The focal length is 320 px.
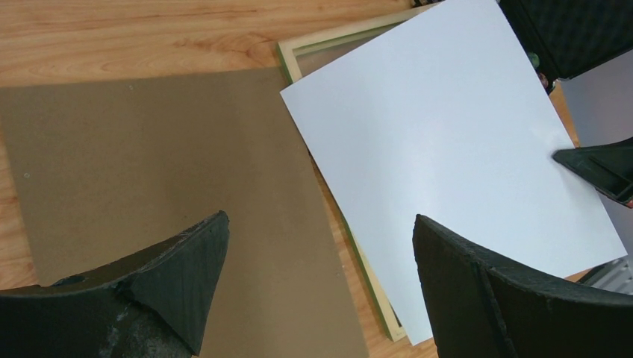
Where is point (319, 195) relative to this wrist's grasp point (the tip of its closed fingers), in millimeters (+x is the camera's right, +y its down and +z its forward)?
(-2, 0, 281)

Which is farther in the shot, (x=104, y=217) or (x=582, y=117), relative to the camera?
(x=582, y=117)

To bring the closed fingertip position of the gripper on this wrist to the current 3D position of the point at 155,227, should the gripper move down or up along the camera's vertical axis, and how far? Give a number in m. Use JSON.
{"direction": "down", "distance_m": 0.031}

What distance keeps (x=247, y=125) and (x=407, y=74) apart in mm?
216

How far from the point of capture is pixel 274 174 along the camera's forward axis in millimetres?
410

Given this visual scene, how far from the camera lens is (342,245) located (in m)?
0.442

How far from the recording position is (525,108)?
15.84 inches

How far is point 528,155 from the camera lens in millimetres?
405

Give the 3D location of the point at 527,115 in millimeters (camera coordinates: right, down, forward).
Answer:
(258, -84, 402)

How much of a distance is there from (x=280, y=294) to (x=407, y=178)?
0.714ft

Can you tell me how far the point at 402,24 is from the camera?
1.349 feet

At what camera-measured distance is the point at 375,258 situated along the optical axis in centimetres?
43.6

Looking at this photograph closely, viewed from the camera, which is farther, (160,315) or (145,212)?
(145,212)

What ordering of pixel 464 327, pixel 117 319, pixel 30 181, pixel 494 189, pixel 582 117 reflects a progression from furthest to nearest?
pixel 582 117 > pixel 494 189 > pixel 30 181 > pixel 464 327 > pixel 117 319

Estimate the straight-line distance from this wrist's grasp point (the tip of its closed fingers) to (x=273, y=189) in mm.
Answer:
264

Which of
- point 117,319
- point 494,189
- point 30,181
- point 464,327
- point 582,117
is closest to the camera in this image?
point 117,319

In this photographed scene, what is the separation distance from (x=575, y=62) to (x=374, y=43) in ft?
1.581

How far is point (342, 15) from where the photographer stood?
49.7 cm

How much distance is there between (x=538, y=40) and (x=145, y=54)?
701 millimetres

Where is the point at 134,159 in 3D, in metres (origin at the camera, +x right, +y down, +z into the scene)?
(-0.204, -0.024, 0.348)

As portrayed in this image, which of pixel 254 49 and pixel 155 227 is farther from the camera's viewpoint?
pixel 254 49

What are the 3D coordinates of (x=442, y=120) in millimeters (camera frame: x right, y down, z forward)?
(154, -79, 414)

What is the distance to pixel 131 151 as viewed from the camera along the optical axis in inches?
13.70

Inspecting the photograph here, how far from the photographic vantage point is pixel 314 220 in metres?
0.421

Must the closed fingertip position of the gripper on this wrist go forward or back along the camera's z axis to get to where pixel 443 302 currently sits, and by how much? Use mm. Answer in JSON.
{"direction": "back", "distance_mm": 38}

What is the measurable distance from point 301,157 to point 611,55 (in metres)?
0.626

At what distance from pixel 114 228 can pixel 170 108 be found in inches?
5.73
